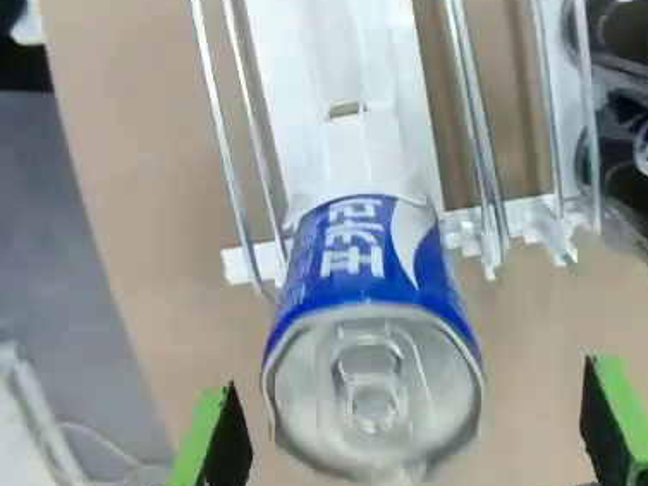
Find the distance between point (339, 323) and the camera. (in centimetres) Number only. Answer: 12.8
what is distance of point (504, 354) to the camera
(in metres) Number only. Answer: 0.290
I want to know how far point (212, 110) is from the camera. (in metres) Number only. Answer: 0.257
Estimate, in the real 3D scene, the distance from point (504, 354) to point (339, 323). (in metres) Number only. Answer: 0.186
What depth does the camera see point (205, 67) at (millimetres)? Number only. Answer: 251
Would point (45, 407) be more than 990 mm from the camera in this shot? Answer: yes
